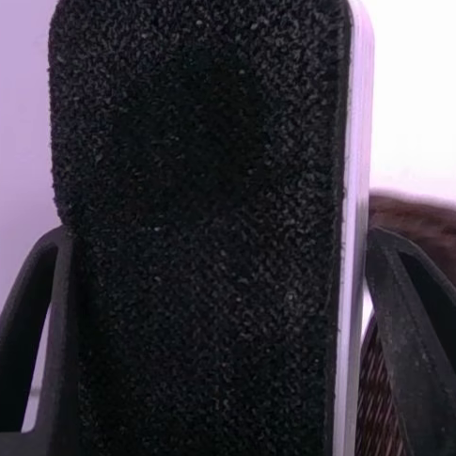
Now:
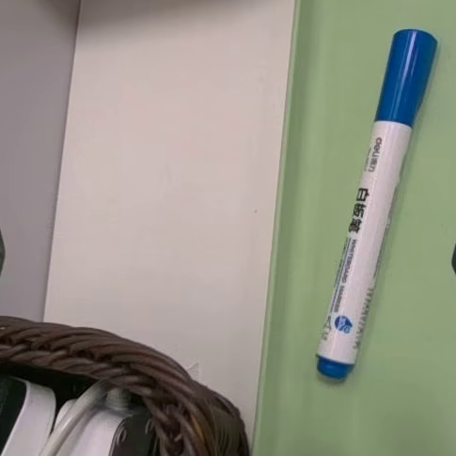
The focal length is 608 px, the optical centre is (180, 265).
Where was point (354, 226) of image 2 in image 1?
out of view
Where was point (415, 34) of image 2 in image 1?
out of view
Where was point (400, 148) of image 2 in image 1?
out of view
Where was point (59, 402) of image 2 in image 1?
hidden
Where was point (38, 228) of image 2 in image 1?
hidden
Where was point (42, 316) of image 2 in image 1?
hidden
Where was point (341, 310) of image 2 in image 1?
out of view
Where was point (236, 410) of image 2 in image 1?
out of view
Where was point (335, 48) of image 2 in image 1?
out of view
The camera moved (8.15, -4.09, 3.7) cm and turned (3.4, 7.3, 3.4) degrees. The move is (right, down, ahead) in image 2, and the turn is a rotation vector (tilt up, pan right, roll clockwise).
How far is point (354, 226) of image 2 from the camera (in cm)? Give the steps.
In image 1: out of view, so can't triangulate
Depth ≈ 24.6 cm
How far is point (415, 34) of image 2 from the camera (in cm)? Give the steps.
In image 1: out of view, so can't triangulate
Depth ≈ 24.0 cm
